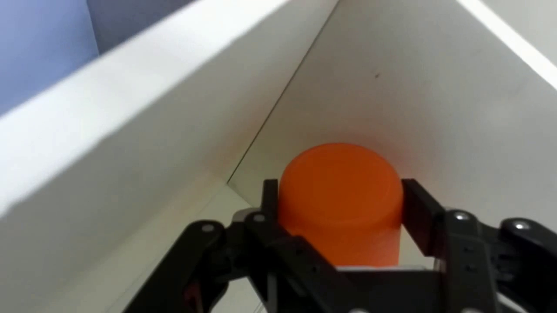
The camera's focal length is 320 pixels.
The photo places the orange cup @ <339, 187> at a depth of 15.5 centimeters.
The photo places point <188, 254> at a depth of 10.1 centimeters.
The photo places point <327, 69> at a depth of 17.2 centimeters.
The photo places point <152, 58> at a depth of 6.1 centimeters.
The photo places point <89, 213> at a depth of 7.1 centimeters.
